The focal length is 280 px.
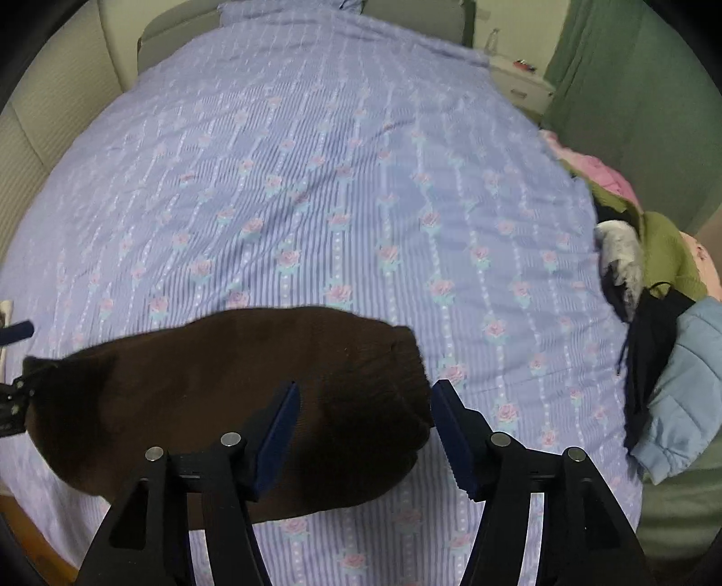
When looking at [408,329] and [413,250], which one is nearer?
[408,329]

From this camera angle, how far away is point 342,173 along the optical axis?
0.328 m

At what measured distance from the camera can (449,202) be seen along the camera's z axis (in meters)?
0.319

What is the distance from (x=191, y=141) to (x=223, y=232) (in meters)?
0.249

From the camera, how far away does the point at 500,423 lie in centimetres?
23.0

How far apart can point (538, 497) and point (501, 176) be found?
42.3 cm

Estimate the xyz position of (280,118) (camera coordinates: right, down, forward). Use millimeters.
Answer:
(-139, -323, 372)

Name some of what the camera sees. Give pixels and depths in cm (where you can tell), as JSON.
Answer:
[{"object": "dark brown pants", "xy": [225, 383], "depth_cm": 21.1}, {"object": "green curtain", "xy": [631, 90]}, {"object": "white nightstand", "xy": [519, 81]}]

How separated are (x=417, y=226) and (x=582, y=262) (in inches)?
9.91

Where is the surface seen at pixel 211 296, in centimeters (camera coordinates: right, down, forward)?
(-15.6, -1.5, 25.7)

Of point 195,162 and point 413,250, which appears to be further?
point 195,162

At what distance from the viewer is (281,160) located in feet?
1.106

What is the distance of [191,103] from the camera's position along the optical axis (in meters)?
0.405

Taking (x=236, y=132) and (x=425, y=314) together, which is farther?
(x=236, y=132)

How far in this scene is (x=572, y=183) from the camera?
1.231 feet

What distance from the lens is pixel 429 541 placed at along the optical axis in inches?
7.43

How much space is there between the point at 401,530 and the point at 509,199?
0.416 meters

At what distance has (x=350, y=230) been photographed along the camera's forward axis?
295 millimetres
